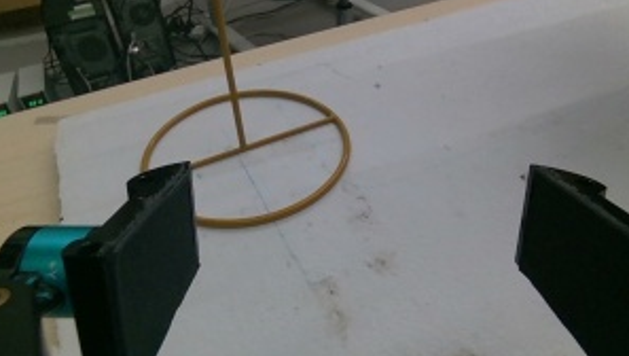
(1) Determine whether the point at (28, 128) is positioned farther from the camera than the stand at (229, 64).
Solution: yes
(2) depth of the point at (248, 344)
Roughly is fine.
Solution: Looks like 24 centimetres.
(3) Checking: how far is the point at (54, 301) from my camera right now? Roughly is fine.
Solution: Looks like 7 centimetres.
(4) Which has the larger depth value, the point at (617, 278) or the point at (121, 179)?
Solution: The point at (121, 179), by depth.
